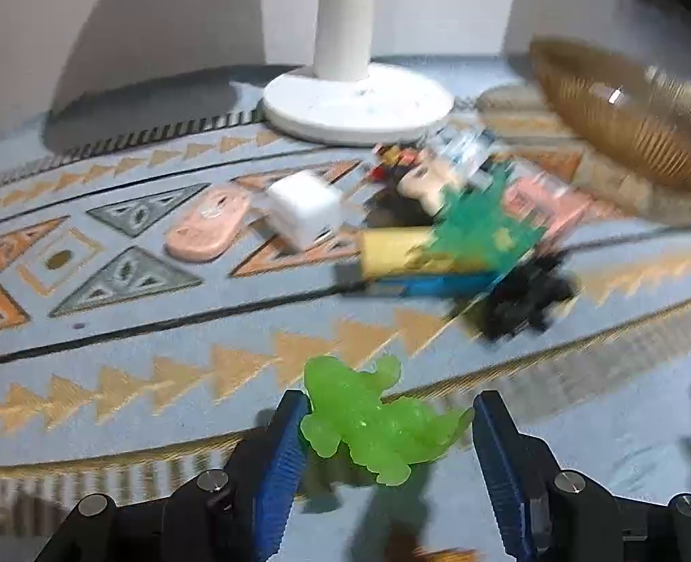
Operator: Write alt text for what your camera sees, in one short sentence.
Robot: A gripper with a toy animal between its jaws above a patterned cloth, with a pile of small objects behind it.
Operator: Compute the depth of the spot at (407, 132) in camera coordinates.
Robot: 28.2 centimetres
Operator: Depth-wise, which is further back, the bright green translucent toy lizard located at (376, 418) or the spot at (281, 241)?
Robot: the spot at (281, 241)
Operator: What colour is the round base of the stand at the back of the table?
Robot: The round base is white.
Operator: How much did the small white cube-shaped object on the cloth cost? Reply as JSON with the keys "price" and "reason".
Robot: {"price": null, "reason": "I can't tell what it cost from the image, as no price is shown."}
